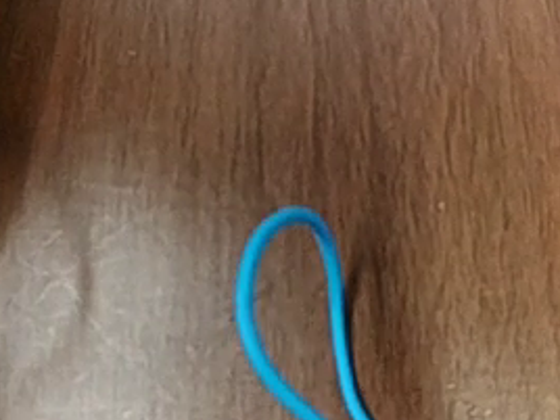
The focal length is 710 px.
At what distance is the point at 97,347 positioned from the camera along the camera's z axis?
0.109 metres

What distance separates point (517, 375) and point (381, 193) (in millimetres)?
35

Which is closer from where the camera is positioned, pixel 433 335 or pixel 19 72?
pixel 433 335

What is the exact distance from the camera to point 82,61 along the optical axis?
123 mm

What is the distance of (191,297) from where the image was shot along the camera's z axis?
0.109 meters

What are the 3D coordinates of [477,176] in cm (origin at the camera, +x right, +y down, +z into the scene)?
(3.1, -0.5, 10.7)

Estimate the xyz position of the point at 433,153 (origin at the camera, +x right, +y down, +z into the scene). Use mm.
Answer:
(24, -9, 109)

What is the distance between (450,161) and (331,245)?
0.075 ft

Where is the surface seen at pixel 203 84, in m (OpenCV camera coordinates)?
(-0.013, -0.021, 0.118)

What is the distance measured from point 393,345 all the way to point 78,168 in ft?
0.196

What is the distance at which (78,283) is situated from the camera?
0.369ft

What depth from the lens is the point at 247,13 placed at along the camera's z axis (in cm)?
12.1

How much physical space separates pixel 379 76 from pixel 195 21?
3.4cm

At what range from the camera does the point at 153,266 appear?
111mm

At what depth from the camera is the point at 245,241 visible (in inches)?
4.34

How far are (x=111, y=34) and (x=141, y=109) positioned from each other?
0.056 ft

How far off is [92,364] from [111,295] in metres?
0.011

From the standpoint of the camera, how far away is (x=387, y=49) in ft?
0.378

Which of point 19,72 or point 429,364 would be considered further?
point 19,72

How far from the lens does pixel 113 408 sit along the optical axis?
4.18 inches
